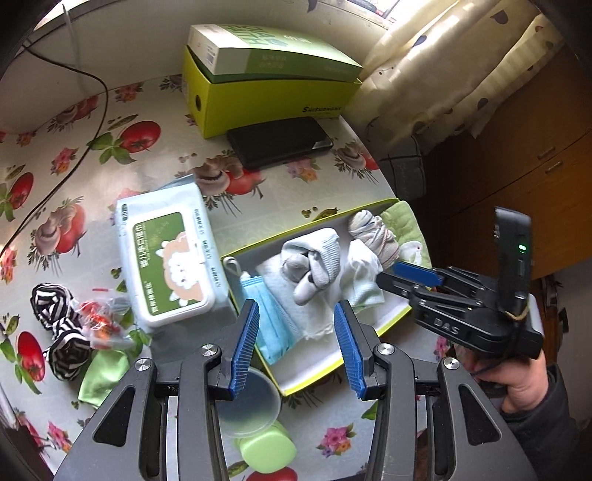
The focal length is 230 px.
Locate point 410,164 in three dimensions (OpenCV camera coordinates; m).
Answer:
(0.400, -0.288, 0.671)

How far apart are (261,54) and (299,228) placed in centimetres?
21.5

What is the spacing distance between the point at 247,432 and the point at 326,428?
129mm

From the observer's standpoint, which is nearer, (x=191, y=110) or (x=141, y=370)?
(x=141, y=370)

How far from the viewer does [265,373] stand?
0.20 metres

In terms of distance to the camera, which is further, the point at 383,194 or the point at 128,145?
the point at 383,194

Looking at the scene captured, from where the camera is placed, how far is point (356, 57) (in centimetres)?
34.1

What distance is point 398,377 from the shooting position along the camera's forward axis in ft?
0.20

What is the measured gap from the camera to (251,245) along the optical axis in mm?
226

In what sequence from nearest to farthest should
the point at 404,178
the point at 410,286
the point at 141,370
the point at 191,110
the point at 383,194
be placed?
the point at 141,370 < the point at 410,286 < the point at 191,110 < the point at 383,194 < the point at 404,178

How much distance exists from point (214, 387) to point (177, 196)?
0.576ft

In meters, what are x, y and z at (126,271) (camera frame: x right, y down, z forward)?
(-0.141, 0.019, 0.153)

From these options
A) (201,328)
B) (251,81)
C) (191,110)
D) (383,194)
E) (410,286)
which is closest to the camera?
(201,328)

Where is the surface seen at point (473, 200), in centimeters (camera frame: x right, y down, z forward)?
(74.4, -19.9, 71.7)

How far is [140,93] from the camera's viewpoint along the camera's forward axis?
26.4cm

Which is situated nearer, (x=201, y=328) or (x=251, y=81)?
(x=201, y=328)

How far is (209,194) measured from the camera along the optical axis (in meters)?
0.26

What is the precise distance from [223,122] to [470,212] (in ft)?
3.18

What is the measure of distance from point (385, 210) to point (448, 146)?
727mm

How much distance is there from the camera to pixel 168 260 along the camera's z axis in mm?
163

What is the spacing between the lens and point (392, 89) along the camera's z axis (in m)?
0.33

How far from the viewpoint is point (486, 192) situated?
65.0 centimetres

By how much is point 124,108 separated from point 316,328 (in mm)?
447
